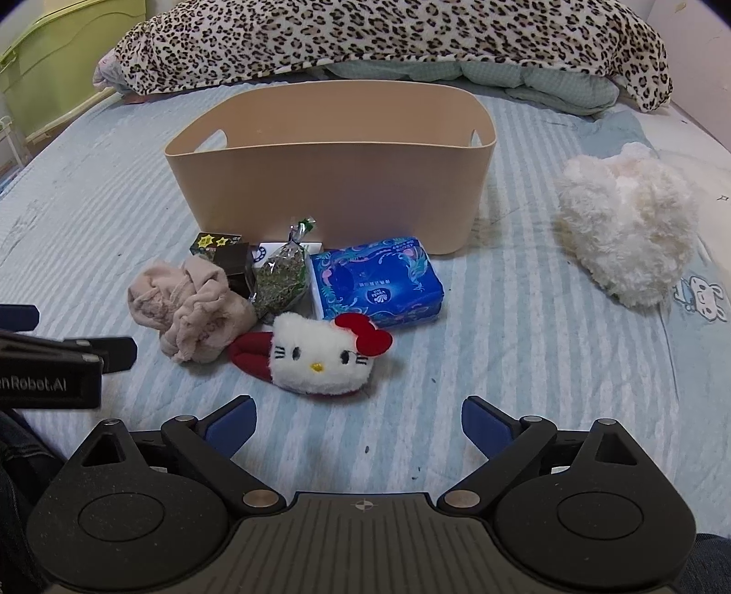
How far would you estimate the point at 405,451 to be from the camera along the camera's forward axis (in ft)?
0.702

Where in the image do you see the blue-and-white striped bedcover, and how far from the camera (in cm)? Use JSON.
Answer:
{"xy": [525, 365], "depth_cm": 24.5}

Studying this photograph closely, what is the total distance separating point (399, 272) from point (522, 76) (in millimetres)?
679

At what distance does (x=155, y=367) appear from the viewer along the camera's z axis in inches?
9.68

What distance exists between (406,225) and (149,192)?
381mm

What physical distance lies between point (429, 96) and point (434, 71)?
40.9 cm

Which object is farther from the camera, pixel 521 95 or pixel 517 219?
pixel 521 95

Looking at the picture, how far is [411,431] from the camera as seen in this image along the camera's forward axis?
8.73 inches

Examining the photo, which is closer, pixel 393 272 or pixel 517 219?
pixel 393 272

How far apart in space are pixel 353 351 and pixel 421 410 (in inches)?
2.65

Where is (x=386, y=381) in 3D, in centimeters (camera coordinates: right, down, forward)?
(1.5, 4.4, 24.2)

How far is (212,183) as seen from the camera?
254 millimetres

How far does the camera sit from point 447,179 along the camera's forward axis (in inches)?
9.19

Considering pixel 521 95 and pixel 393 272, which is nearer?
pixel 393 272

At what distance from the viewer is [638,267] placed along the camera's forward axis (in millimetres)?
238

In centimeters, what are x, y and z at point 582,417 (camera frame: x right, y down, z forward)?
(16.7, 7.5, 21.7)

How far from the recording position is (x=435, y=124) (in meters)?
0.362

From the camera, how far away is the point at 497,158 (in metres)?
0.423
